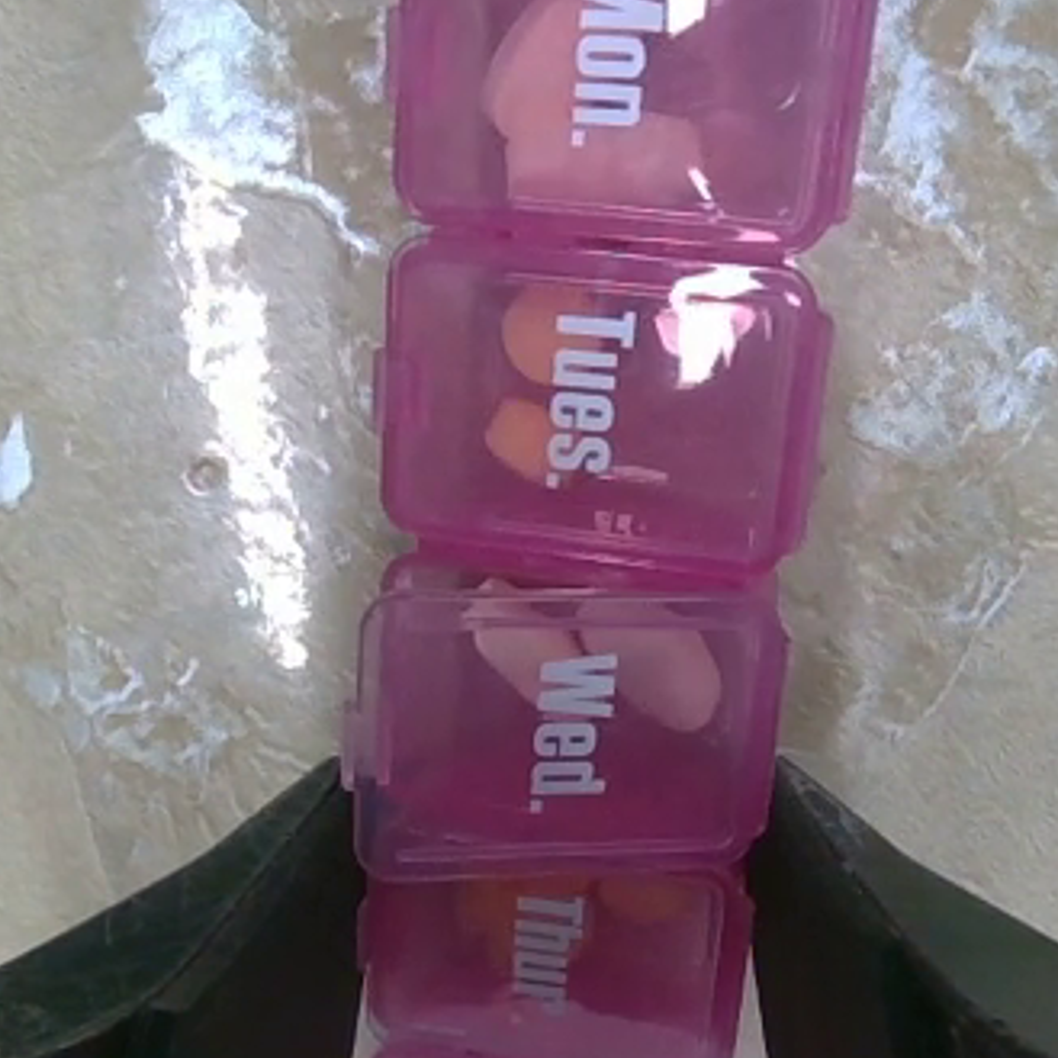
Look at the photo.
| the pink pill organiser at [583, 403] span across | 2.7 cm |
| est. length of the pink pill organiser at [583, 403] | 4.0 cm |
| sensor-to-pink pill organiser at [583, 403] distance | 11.3 cm |
